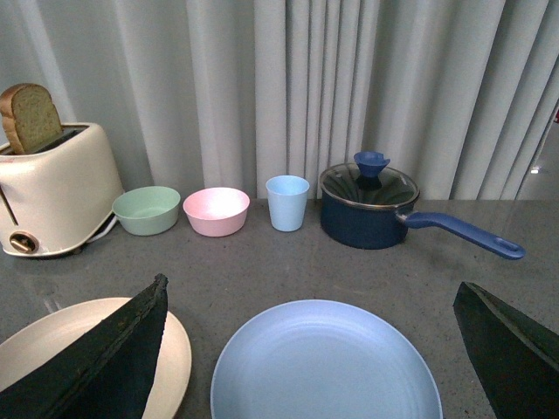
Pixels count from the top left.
Operator: The blue plate at (x=324, y=361): more than 300 millimeters from the lens or not?
Robot: yes
Operator: Which object, the surface at (x=2, y=106) or the surface at (x=72, y=85), has more distance to the camera? Use a full sentence.
Robot: Of the surface at (x=2, y=106) and the surface at (x=72, y=85), the one sitting further away is the surface at (x=72, y=85).
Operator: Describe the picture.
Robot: A robot gripper's dark fingers reach over a grey counter holding a toaster with bread, two small bowls, a blue cup, a dark blue lidded pan and two plates, with a pale curtain behind.
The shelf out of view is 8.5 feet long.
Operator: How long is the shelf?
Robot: 8.5 feet
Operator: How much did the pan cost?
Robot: The photo can't show what the pan cost.
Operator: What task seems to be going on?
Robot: The gripper seems to be about to handle kitchenware on a counter, but the exact task isn't clear.
